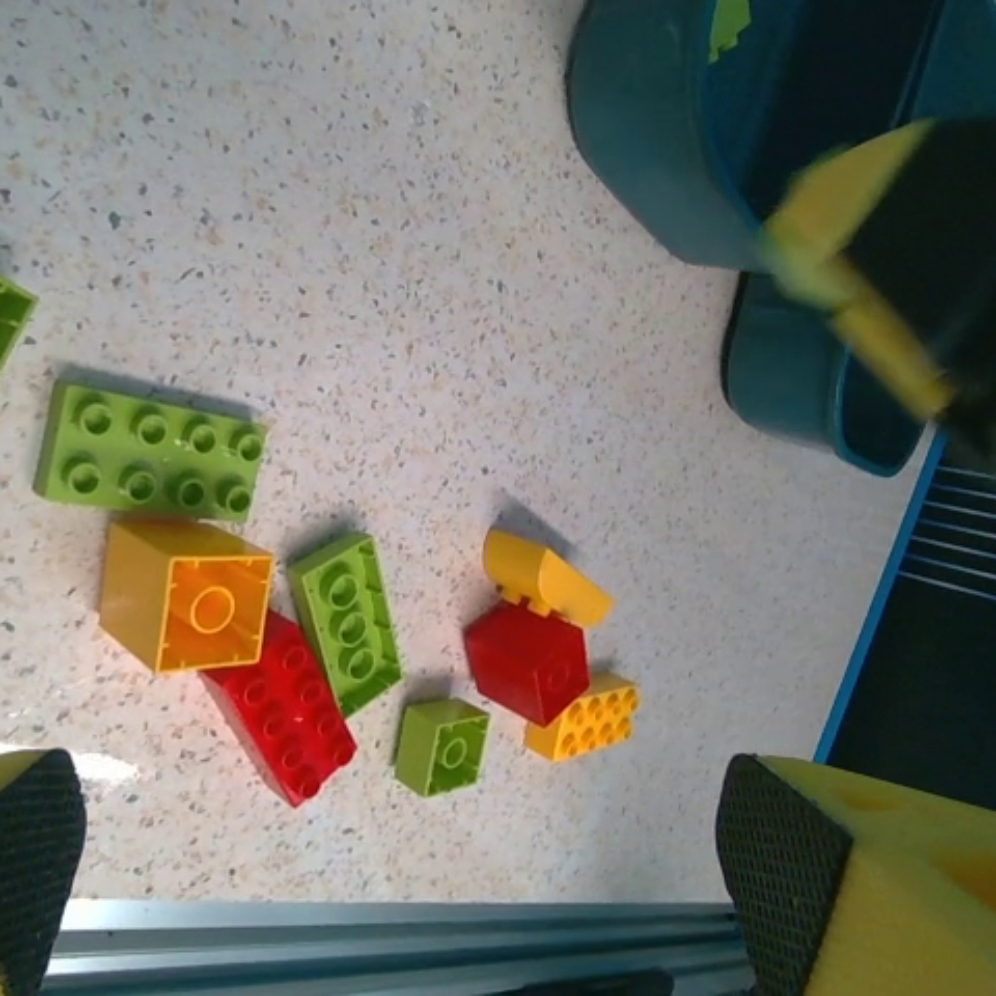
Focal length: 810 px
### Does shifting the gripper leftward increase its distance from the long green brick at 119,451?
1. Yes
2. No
2.

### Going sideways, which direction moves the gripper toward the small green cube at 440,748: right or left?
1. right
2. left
1.

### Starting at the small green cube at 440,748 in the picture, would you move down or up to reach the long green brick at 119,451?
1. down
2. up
2.

